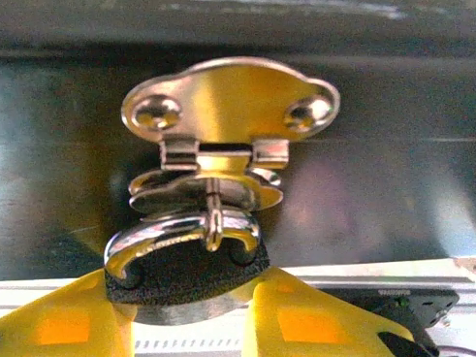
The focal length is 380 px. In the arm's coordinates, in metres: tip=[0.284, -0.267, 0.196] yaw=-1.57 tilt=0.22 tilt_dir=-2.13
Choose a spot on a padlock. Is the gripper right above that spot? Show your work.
Padlock: at (184, 275)
Where the gripper would land: (130, 52)
Gap right in the picture ≈ -0.003 m
Gap up in the picture ≈ 0.022 m, after correcting for the viewing angle (in raw pixels, the point is below the landing spot)
Picture right, in the arm's axes = (cos(yaw), sin(yaw)) = (cos(-1.57), sin(-1.57)) = (0.001, -1.000)
Picture up, in the arm's axes = (-sin(yaw), cos(yaw)) = (1.000, 0.001)
Move = gap right · picture right + gap up · picture up = -0.003 · (0.001, -1.000) + 0.022 · (1.000, 0.001) = (0.022, 0.003) m
New position = tip + move = (0.284, -0.267) + (0.022, 0.003) = (0.306, -0.264) m
Length of the move = √(0.022² + 0.003²) = 0.022 m
Lined up (within 0.02 m)? 0.022 ≥ 0.02, so no
